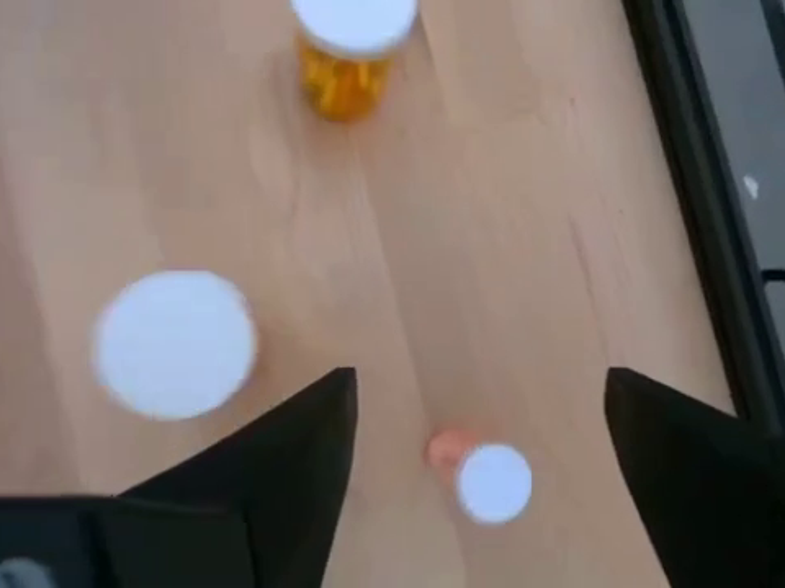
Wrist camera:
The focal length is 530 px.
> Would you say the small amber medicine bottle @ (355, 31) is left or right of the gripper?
Left
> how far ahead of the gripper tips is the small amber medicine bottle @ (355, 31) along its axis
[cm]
Roughly 10.5cm
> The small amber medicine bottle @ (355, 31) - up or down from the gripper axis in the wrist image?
Up
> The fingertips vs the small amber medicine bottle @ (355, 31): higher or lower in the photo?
Lower
